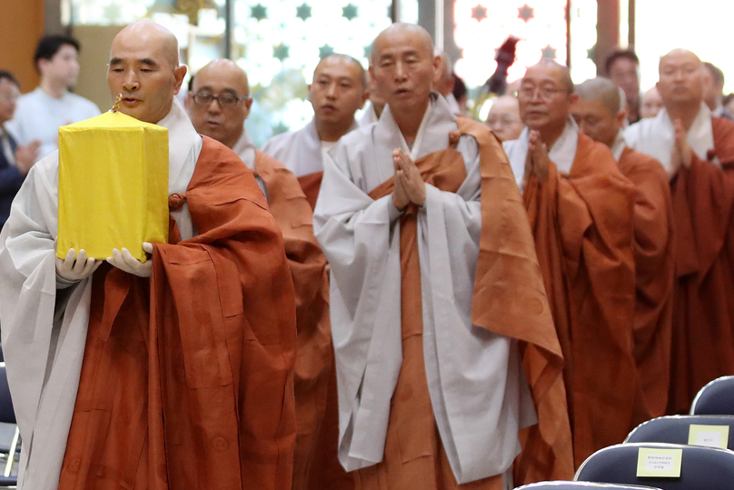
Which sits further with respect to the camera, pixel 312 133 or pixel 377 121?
pixel 312 133

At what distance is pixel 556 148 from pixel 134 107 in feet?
13.8

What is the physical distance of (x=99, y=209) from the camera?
594cm

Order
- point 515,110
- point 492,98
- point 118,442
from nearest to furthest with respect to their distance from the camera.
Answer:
point 118,442
point 515,110
point 492,98

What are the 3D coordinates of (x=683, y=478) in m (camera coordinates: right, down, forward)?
(0.78, 0.58, 6.99)

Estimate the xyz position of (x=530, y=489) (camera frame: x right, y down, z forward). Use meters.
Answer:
(0.36, 0.54, 6.28)

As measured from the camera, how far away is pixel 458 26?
65.7ft

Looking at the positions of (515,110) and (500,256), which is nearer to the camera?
(500,256)

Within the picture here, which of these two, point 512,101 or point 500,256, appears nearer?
point 500,256

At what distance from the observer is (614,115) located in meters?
11.9

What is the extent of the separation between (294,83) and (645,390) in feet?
27.9

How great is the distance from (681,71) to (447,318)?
4.87m

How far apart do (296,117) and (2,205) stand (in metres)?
5.70

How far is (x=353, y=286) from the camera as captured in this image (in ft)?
27.1

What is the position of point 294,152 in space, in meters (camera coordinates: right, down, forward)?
(-0.27, -0.35, 10.68)

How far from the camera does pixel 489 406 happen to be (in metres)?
7.99

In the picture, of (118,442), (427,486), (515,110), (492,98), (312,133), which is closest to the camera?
(118,442)

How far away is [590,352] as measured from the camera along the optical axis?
10.2 meters

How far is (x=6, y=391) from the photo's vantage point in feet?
30.6

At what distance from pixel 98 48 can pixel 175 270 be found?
45.6ft

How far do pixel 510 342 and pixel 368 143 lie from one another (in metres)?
0.76

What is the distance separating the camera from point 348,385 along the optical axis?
8.20m

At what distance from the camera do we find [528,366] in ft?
26.9
